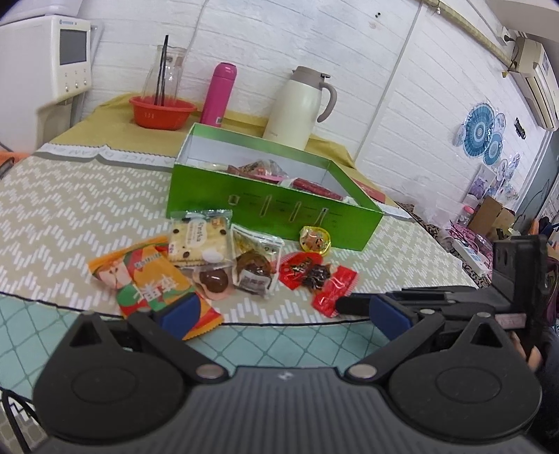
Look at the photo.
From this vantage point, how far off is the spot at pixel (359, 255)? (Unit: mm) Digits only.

367

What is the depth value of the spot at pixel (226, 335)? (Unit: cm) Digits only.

18.6

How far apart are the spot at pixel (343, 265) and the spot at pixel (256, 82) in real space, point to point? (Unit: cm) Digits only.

62.2

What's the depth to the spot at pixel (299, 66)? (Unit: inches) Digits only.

24.7

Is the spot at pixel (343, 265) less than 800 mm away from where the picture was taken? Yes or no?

Yes.

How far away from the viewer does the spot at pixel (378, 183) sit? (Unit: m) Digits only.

1.031

